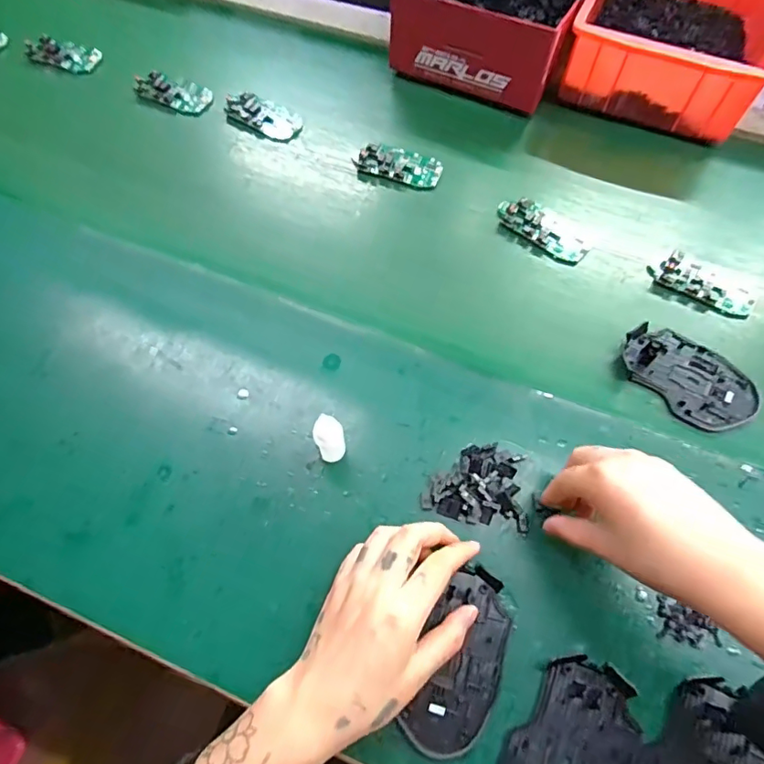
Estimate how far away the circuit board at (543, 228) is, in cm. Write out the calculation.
Edges: (500, 202), (584, 257)
True size ≈ 10.1 cm
Size in the image = √((584 − 500)² + (257 − 202)²) = 100 px
Focal length ≈ 510 px
Distance = focal length × true size / size in the image = 510 × 10.1 / 100 = 51.5 cm
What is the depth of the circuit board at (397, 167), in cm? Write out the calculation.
Edges: (353, 158), (438, 182)
True size ≈ 9.6 cm
Size in the image = √((438 − 353)² + (182 − 158)²) = 88 px
Distance = focal length × true size / size in the image = 510 × 9.6 / 88 = 55.6 cm
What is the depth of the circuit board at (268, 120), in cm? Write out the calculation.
Edges: (225, 100), (299, 134)
True size ≈ 9.4 cm
Size in the image = √((299 − 225)² + (134 − 100)²) = 81 px
Distance = focal length × true size / size in the image = 510 × 9.4 / 81 = 59.2 cm
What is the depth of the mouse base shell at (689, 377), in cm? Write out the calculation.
Edges: (630, 330), (743, 423)
True size ≈ 12.9 cm
Size in the image = √((743 − 630)² + (423 − 330)²) = 146 px
Distance = focal length × true size / size in the image = 510 × 12.9 / 146 = 45.1 cm
